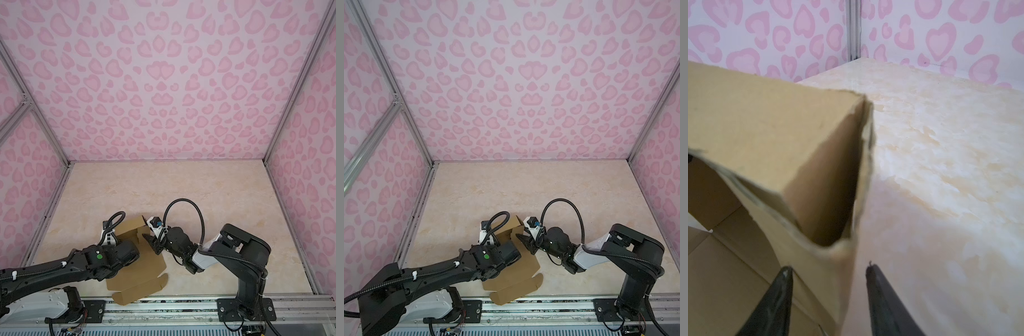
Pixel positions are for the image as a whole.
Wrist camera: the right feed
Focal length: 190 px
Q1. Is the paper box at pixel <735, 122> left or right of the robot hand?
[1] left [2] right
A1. 1

